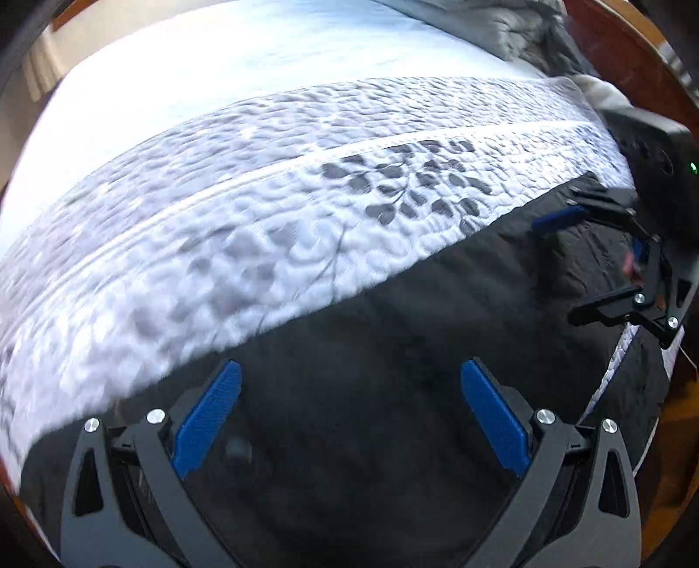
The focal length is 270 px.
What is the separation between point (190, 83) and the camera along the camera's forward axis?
0.794 feet

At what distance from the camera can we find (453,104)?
287 mm

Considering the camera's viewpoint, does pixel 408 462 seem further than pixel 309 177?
No

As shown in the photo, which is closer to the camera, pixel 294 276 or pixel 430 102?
pixel 294 276

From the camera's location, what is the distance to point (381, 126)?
24.0 cm

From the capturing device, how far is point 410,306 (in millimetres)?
175

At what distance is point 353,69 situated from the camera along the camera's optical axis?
287 mm

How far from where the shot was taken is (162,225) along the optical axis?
16.9 centimetres

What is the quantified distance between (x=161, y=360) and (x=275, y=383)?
80mm

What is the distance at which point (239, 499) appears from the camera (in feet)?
0.378

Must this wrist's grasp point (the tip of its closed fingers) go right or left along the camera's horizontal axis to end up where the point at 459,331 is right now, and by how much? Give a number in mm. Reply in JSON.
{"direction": "right", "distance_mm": 75}

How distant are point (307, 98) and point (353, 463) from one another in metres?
0.339

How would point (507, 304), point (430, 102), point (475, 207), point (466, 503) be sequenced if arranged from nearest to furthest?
point (466, 503)
point (507, 304)
point (475, 207)
point (430, 102)

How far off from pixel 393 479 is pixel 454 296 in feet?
0.430

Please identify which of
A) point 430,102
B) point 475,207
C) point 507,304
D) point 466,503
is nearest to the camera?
point 466,503

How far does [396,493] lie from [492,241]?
20.6 centimetres

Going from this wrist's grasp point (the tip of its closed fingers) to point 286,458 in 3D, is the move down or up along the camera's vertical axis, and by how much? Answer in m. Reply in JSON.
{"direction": "down", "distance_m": 0.063}

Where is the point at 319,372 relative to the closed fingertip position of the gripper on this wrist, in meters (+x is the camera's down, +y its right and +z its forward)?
(0.014, -0.018, 0.020)

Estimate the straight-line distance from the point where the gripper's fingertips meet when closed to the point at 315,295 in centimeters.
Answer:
5.4

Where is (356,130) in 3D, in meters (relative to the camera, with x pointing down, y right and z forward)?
(-0.154, 0.006, 0.231)

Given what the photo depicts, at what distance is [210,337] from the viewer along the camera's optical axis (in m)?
0.150

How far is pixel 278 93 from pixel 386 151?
0.155 m

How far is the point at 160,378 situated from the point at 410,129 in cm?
31.3

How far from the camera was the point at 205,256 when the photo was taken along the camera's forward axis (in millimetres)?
167

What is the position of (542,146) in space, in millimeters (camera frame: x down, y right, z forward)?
(-227, 306, 301)

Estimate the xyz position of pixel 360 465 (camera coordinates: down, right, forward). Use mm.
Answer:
(104, 6, 134)
